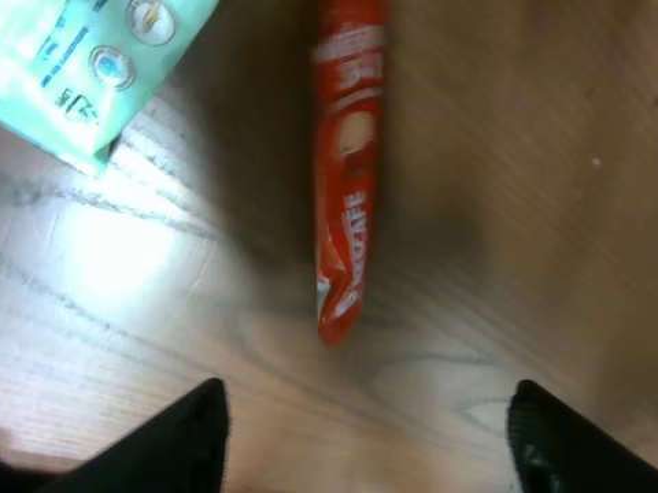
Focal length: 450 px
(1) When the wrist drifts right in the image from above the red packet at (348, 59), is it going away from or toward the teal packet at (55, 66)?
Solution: away from
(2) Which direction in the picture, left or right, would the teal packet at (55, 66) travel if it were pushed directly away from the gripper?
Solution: left
